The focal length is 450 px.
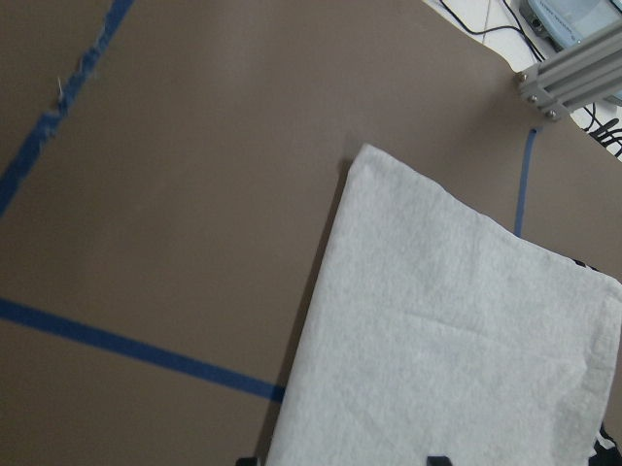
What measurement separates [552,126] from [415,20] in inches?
8.14

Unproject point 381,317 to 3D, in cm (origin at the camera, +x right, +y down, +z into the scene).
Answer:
(5.3, 6.3, 34.3)

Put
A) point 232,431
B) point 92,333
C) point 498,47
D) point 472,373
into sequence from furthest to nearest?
point 498,47
point 472,373
point 232,431
point 92,333

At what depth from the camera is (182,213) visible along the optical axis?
288 mm

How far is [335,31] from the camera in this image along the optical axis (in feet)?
1.257

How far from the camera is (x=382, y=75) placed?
399mm

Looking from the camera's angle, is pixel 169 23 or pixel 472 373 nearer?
pixel 169 23

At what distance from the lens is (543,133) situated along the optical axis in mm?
500

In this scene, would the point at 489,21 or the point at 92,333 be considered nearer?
the point at 92,333

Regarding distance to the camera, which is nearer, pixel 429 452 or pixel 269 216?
pixel 269 216

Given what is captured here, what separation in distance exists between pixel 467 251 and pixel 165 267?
261 millimetres

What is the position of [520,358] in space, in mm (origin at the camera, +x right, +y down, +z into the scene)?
(190, 112, 408)

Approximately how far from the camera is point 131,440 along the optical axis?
0.249 m

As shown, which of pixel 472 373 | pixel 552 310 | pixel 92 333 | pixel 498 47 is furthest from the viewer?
pixel 498 47

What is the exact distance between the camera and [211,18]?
1.074 ft

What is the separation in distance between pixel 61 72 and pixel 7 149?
5.8cm

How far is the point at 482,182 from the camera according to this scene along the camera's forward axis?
0.434 meters

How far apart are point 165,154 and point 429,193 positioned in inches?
8.59

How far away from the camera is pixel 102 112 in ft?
0.909

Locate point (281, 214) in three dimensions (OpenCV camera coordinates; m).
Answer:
(-0.021, -0.015, 0.322)

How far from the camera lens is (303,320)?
12.36 inches

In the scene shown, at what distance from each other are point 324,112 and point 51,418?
273 mm

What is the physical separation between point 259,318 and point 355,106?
0.637 feet
